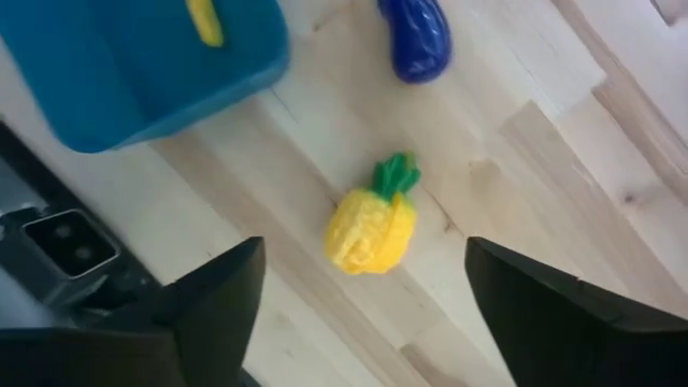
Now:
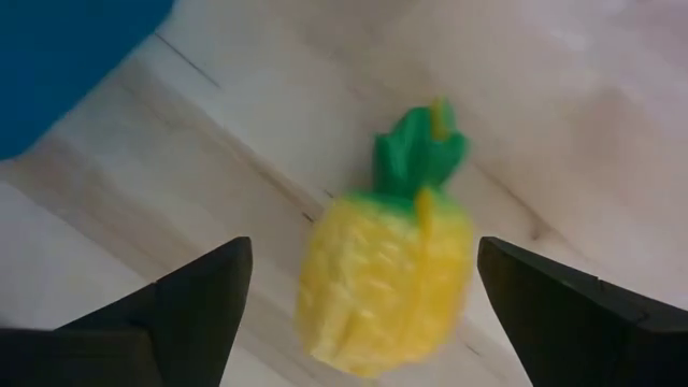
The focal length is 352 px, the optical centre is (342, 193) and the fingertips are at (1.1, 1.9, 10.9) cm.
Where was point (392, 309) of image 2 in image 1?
[376, 240]
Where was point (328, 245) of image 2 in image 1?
[350, 208]
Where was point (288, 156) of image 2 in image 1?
[327, 164]
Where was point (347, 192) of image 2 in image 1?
[359, 186]
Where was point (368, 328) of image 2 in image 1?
[363, 248]
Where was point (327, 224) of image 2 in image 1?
[350, 199]
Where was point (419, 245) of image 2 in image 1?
[391, 215]
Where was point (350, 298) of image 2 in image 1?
[359, 232]
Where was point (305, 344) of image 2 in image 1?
[329, 255]
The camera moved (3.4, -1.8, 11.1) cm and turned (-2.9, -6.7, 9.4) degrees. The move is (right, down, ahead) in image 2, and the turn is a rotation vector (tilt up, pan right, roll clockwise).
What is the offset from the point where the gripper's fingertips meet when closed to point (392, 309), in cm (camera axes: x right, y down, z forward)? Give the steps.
Same point in image 1: (376, 240)
Lens distortion: small
With the camera's turn undone = (376, 240) rotated by (2.9, 6.7, -9.4) degrees = (424, 213)
Shift in y = 213 - 309 = -96 px
Pixels from centre = 213 - 193 = 20 px
Depth = (focal length * move down - pixels from centre * move ahead) / shift = (352 * (-1.8) - 20 * 11.1) / (-96) = (-633.6 - 222) / (-96) = -855.6 / (-96) = 8.9 cm
Right of the camera = (x - centre x) * depth / focal length = (392 - 342) * 8.9 / 352 = 1.3 cm
Down from the camera = (y - centre y) * depth / focal length = (309 - 193) * 8.9 / 352 = 2.9 cm
From the fingertips = (right, down, depth) - fingertips = (1.3, 2.9, 8.9) - (1.1, 1.9, 10.9) = (0.2, 1.0, -2.0) cm
Would the fingertips close on that exact spot? yes
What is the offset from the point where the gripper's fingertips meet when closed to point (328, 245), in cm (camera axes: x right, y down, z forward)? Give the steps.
Same point in image 1: (350, 208)
Lens distortion: small
With the camera's turn undone = (350, 208) rotated by (2.9, 6.7, -9.4) degrees = (392, 185)
Shift in x = 392 - 328 = 64 px
Pixels from centre = 392 - 342 = 50 px
Depth = (focal length * move right - pixels from centre * move ahead) / shift = (352 * 3.4 - 50 * 11.1) / 64 = (1196.8 - 555) / 64 = 641.8 / 64 = 10.0 cm
Right of the camera = (x - centre x) * depth / focal length = (328 - 342) * 10.0 / 352 = -0.4 cm
Down from the camera = (y - centre y) * depth / focal length = (245 - 193) * 10.0 / 352 = 1.5 cm
From the fingertips = (right, down, depth) - fingertips = (-0.4, 1.5, 10.0) - (1.1, 1.9, 10.9) = (-1.5, -0.4, -0.9) cm
Would the fingertips close on that exact spot? yes
